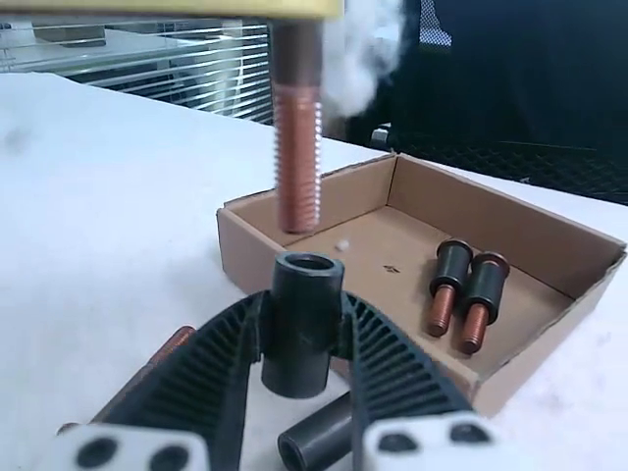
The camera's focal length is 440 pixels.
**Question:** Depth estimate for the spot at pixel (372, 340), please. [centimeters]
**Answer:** 10.3 cm.

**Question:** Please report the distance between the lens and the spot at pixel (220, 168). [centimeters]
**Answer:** 41.0 cm.

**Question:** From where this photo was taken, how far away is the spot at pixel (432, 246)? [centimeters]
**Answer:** 27.8 cm.

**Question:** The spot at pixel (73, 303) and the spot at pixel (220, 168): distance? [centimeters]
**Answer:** 20.3 cm.

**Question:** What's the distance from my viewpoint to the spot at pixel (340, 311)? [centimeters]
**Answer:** 11.8 cm.

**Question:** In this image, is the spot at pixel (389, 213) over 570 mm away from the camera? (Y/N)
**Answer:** N.

